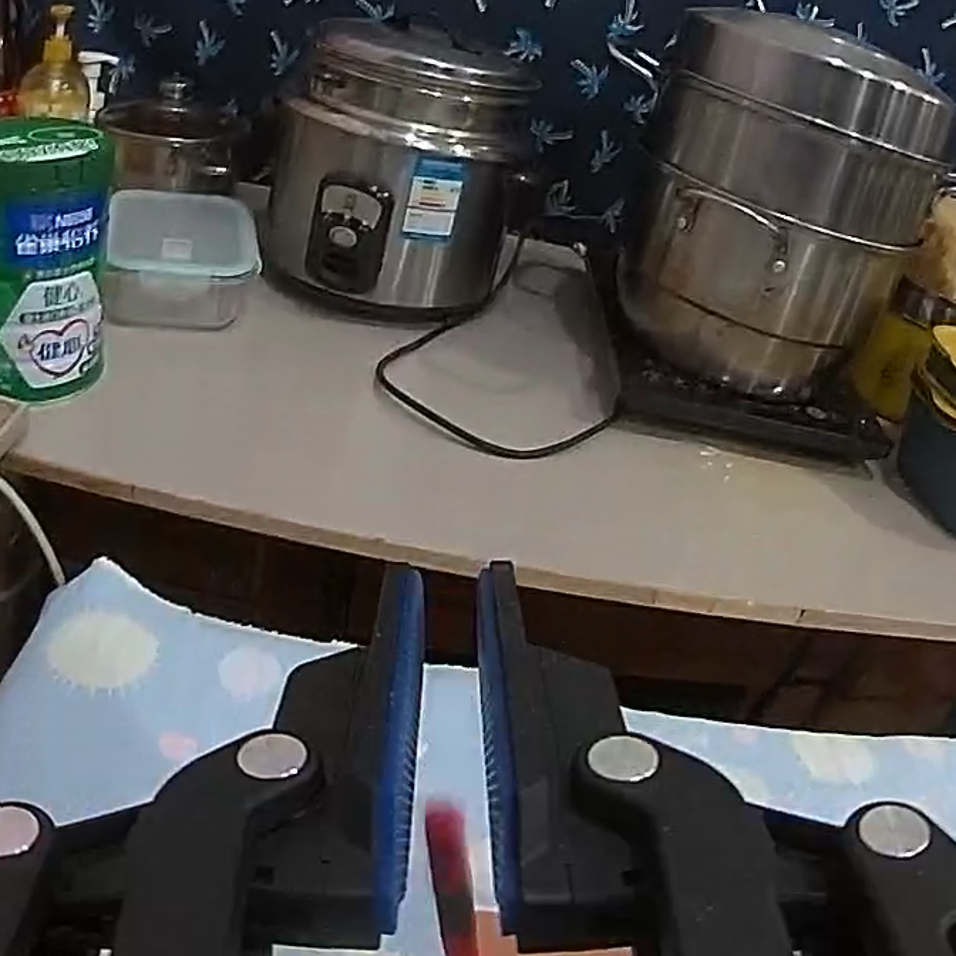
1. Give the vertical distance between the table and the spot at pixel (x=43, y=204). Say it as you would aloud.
sixteen centimetres
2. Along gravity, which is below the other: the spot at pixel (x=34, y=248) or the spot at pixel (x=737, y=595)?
the spot at pixel (x=737, y=595)
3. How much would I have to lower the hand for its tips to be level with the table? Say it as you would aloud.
twenty-eight centimetres
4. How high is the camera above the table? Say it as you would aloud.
thirty-seven centimetres
